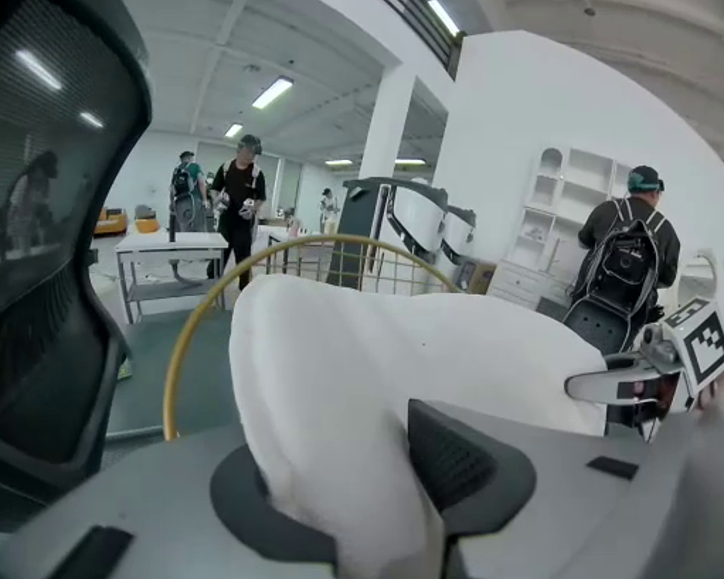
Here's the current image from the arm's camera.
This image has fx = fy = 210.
**In this picture, how far from the camera is the surface at (279,188)? [m] Reply in plain English.**
The z-distance from the camera to the surface at (279,188) is 5.10 m.

**Can you tell me whether the surface at (550,218) or the surface at (507,173) is closer to the camera? Reply in plain English.**
The surface at (550,218) and the surface at (507,173) differ in depth, and the closer of them is the surface at (550,218).

**Not the pixel distance, the real one: how far is the surface at (464,249) from the surface at (550,218)? [m] Reply in plain English.**
The distance from the surface at (464,249) to the surface at (550,218) is 0.84 m.

**How far off is the surface at (489,249) from whoever took this picture? [m] Reply in plain English.**
From the viewpoint of this photo, the surface at (489,249) is 1.95 m away.

**Which one is farther, camera-wise: the surface at (223,392) or the surface at (462,203)? Reply in plain English.**
Measured from the camera, the farther of the surface at (223,392) and the surface at (462,203) is the surface at (462,203).

**Depth reading at the surface at (464,249)? [m] Reply in plain English.**
In this image, the depth of the surface at (464,249) is roughly 1.78 m.

**What is the Euclidean distance between the surface at (507,173) and the surface at (223,392)? [m] Reply in plain English.**
Measured in 3D, the distance from the surface at (507,173) to the surface at (223,392) is 2.77 m.

